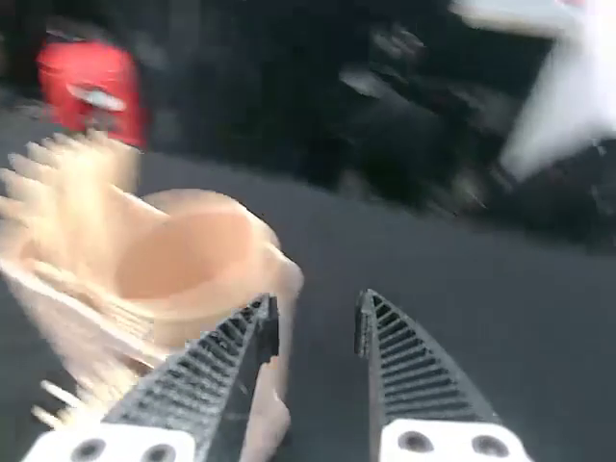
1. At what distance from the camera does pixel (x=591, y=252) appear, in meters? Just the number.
0.405
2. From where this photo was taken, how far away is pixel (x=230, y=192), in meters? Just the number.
0.452
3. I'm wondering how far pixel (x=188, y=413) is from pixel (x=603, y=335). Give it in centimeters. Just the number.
37.0
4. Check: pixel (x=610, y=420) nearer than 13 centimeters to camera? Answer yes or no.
No
